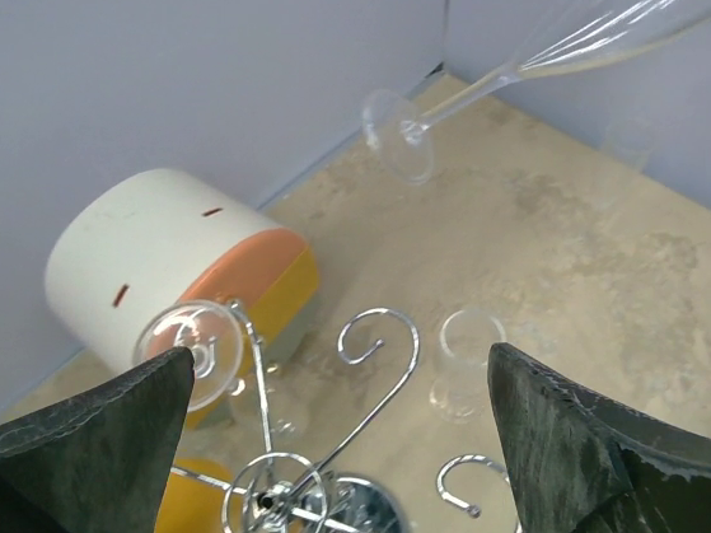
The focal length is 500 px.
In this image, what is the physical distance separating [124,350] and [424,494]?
355mm

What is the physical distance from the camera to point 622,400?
1.928 ft

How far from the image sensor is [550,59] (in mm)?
268

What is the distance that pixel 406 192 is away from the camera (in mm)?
795

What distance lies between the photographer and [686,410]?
0.573 metres

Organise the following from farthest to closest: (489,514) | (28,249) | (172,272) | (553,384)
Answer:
(28,249) → (489,514) → (172,272) → (553,384)

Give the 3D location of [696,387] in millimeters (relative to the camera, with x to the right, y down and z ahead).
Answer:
(417, 148, 587)

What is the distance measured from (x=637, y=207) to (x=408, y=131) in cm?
56.9

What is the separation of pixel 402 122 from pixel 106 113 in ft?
1.286

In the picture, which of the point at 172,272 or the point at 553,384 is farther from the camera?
the point at 172,272

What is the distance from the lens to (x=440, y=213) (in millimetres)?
766

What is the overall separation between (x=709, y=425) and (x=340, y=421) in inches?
17.15

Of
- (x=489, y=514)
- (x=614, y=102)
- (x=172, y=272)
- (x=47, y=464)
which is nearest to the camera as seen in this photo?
(x=47, y=464)

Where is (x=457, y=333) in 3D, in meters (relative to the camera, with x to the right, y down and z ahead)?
(0.099, 0.066, 0.480)

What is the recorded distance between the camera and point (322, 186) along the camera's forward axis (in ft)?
2.683

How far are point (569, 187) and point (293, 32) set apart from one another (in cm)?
47.5

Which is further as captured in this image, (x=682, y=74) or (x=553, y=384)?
(x=682, y=74)

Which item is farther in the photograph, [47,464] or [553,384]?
[553,384]

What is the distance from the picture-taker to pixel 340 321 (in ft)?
2.233

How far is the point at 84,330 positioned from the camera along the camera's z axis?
1.558 ft

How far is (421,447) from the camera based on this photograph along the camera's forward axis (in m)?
0.580

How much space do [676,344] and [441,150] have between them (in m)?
0.453

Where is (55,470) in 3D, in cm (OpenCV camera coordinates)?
(-5.0, 3.4, 8.2)
